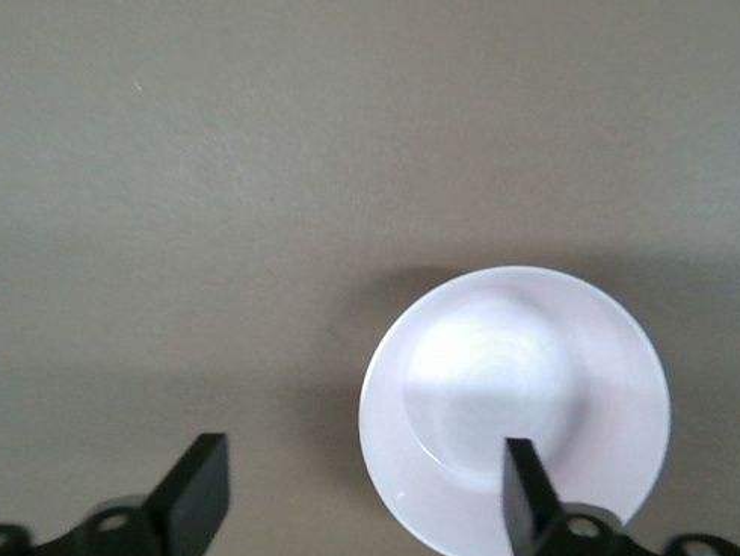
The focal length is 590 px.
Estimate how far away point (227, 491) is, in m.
0.159
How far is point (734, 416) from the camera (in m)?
0.270
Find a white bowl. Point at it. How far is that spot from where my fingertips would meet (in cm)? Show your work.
Where the fingertips would meet: at (365, 481), depth: about 16.4 cm
White bowl: at (512, 351), depth: about 26.1 cm
Forward = object depth - fingertip depth = 26.1 - 16.4 = 9.7 cm
Right of the fingertips: about 6.0 cm
Down from the fingertips: about -2.2 cm
Straight-line distance = sqrt(forward^2 + right^2 + down^2) = sqrt(9.7^2 + 6.0^2 + (-2.2)^2) = 11.6 cm
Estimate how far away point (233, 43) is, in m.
0.259
